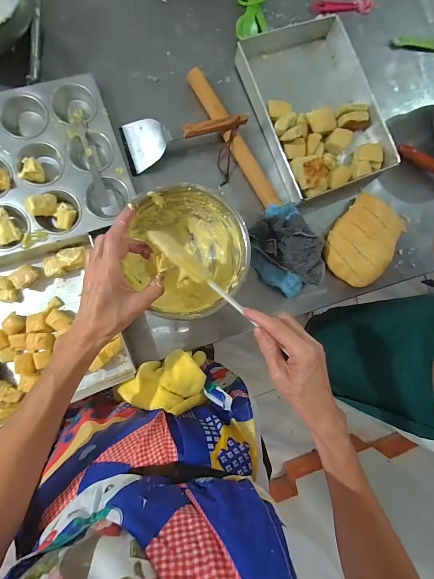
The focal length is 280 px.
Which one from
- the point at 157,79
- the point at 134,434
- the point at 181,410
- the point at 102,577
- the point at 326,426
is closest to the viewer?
the point at 102,577

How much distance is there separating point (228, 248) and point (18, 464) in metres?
0.372

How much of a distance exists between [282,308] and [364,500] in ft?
0.991

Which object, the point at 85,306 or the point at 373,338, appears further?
the point at 373,338

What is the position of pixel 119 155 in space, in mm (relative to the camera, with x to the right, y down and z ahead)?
(-165, -227, 481)

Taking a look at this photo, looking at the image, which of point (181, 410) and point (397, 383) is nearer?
point (181, 410)

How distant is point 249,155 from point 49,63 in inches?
15.88

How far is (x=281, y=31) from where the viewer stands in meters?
0.535

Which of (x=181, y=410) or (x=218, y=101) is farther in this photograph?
(x=218, y=101)

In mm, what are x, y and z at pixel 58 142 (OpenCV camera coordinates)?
(-257, -239, 463)

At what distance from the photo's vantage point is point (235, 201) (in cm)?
53.9

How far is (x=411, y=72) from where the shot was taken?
0.602 metres

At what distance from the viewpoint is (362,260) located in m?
0.518

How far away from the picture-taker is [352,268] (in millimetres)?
525

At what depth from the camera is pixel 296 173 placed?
50.3 cm

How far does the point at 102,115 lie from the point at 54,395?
0.446 metres

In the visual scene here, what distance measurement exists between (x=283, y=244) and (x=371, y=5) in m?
0.543

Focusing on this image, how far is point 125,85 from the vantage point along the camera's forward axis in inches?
20.45

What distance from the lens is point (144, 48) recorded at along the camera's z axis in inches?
20.91

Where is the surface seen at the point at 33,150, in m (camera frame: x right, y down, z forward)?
(-0.295, -0.223, 0.458)

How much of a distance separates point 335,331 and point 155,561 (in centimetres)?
65.1

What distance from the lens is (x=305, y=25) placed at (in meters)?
0.539

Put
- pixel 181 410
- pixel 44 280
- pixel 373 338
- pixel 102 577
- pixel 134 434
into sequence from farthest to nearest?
pixel 373 338
pixel 44 280
pixel 181 410
pixel 134 434
pixel 102 577
